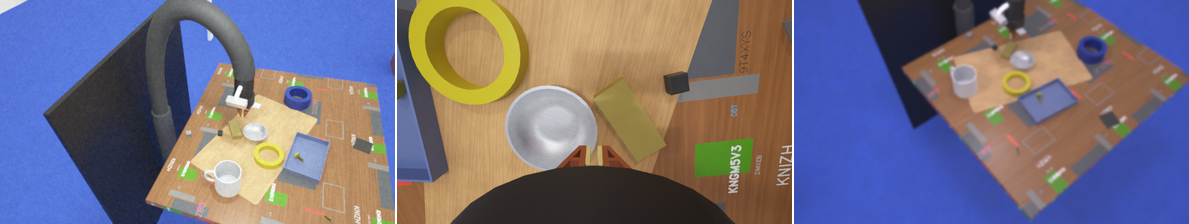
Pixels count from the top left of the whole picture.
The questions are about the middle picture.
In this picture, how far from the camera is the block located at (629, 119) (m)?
0.206m

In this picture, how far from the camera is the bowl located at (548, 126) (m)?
0.230m

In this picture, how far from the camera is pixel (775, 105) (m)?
0.220m

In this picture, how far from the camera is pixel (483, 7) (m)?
0.177m

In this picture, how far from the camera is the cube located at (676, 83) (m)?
0.196m

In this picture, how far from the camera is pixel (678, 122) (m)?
0.230m

